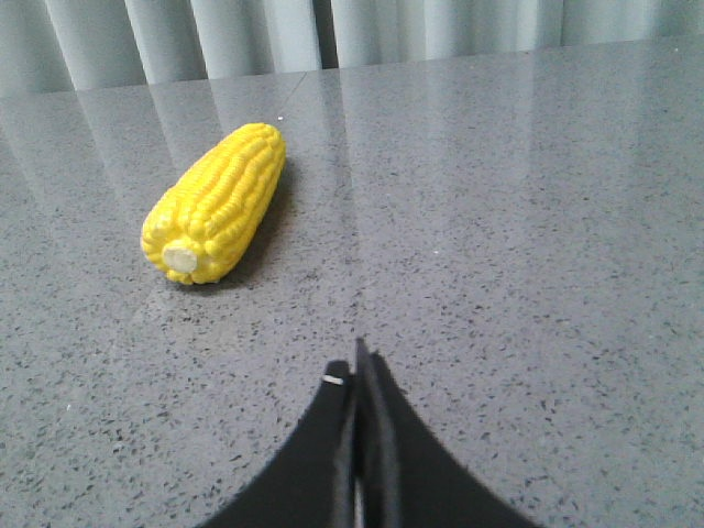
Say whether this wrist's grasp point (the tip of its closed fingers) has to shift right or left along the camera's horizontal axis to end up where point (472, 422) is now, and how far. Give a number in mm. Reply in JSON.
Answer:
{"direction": "right", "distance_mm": 40}

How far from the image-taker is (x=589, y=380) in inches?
7.86

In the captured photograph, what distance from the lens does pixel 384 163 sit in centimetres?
40.6

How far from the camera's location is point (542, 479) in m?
0.168

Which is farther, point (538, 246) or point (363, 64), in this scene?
point (363, 64)

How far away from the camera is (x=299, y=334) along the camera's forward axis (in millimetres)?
240

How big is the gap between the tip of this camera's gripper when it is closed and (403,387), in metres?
0.094

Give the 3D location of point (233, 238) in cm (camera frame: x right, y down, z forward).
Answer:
(-5.7, -0.7, 26.9)

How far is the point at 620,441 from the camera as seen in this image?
0.176 m

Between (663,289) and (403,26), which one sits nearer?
(663,289)

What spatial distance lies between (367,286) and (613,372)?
113 millimetres

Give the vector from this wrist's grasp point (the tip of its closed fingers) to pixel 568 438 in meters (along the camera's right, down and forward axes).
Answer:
(0.069, 0.029, 0.063)

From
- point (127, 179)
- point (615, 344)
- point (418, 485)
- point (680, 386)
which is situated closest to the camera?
point (418, 485)

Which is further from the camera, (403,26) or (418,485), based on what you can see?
(403,26)

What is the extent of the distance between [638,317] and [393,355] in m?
0.103

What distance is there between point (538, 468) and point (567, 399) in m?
0.032

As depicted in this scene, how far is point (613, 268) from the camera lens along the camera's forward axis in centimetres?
25.7

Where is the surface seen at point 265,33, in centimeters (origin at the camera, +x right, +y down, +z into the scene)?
(-11.1, -29.2, 73.0)

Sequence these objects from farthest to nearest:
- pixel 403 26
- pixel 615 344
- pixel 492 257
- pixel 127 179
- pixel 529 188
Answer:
pixel 403 26
pixel 127 179
pixel 529 188
pixel 492 257
pixel 615 344

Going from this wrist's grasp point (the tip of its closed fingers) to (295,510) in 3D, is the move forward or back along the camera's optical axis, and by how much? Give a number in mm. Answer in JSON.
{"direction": "back", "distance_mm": 52}

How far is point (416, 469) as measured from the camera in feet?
0.239

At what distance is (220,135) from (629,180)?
13.65 inches

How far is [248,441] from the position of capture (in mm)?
192

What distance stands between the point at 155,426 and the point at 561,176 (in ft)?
0.918

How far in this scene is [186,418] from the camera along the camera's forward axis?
0.672ft

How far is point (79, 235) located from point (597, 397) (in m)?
0.313

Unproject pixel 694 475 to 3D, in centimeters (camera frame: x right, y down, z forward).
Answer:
(10.3, 6.7, 16.3)
